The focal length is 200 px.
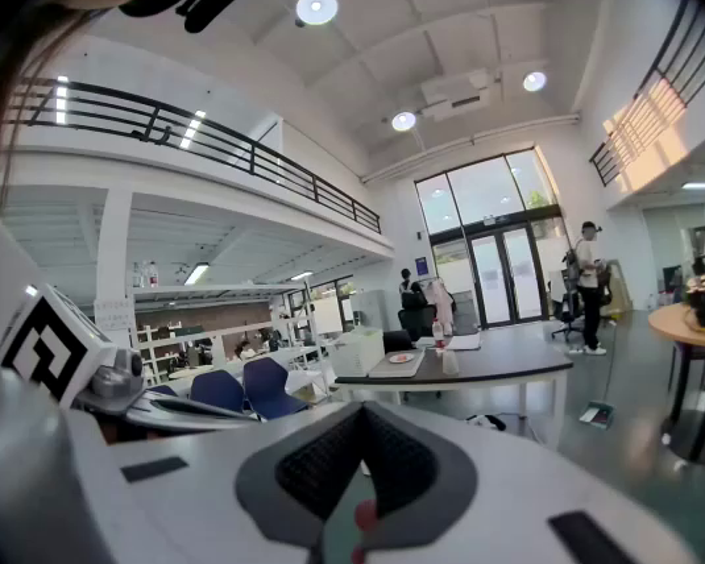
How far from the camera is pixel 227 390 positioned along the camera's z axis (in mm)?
1287

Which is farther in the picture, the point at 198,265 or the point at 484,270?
the point at 484,270

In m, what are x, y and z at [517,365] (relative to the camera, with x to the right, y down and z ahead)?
(0.713, 0.350, 0.651)

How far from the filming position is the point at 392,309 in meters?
5.142

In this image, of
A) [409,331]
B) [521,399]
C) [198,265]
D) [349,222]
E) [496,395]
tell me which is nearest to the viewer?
[521,399]

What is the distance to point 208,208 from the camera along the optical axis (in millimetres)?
1686

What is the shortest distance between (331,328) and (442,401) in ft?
15.594

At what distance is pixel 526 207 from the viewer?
3672mm

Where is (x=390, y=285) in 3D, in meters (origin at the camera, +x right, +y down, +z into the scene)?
(1.013, 0.082, 5.203)

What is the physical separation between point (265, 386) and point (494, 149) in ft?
21.512

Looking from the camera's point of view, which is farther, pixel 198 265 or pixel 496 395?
pixel 198 265

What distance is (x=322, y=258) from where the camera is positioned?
4913 millimetres

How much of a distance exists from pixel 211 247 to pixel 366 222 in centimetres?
341.5

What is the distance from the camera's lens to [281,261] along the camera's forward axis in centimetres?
460.6

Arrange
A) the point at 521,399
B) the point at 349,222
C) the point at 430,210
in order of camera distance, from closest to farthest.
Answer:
the point at 521,399 → the point at 349,222 → the point at 430,210

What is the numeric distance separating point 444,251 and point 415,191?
1761 millimetres

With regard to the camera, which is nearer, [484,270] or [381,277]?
[484,270]

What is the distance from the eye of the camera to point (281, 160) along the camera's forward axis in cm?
287.2

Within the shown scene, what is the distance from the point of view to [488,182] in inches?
163.58

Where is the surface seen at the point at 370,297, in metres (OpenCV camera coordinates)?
(0.471, 0.387, 5.041)

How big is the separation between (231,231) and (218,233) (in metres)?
0.218

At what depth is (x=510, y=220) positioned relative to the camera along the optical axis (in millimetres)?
3876

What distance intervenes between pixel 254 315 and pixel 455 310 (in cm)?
600.3
